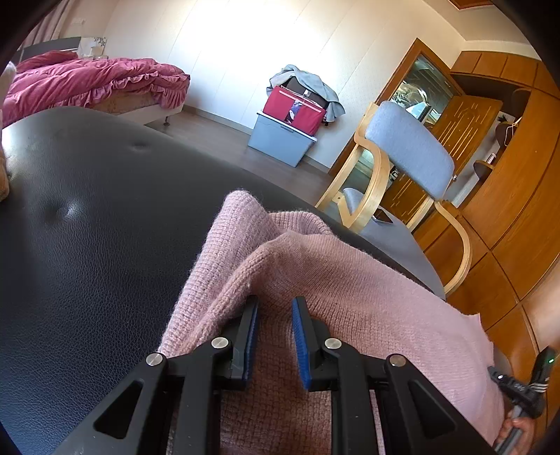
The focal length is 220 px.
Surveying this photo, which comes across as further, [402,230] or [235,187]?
[402,230]

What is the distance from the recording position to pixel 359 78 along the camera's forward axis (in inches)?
60.84

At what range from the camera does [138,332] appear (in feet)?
0.305

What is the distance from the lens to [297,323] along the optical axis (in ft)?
0.307

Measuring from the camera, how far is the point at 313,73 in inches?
62.53

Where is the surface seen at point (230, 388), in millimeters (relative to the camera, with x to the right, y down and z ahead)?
(-15, 49, 60)

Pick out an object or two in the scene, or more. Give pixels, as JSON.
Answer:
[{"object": "pink knitted sweater", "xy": [350, 280]}, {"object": "red quilt", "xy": [88, 80]}]

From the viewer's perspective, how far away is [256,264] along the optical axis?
0.370 feet

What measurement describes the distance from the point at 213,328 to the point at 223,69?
96.12 inches

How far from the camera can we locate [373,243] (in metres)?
0.486

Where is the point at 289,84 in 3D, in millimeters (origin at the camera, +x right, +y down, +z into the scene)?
(112, -1332, 1417)

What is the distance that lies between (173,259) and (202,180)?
107 millimetres

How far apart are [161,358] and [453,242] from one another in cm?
152.5

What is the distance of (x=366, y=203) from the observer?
0.436 meters

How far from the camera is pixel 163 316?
4.21 inches

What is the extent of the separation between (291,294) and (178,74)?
5.879 ft

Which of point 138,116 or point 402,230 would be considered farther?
point 138,116

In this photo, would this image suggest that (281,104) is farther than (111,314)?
Yes
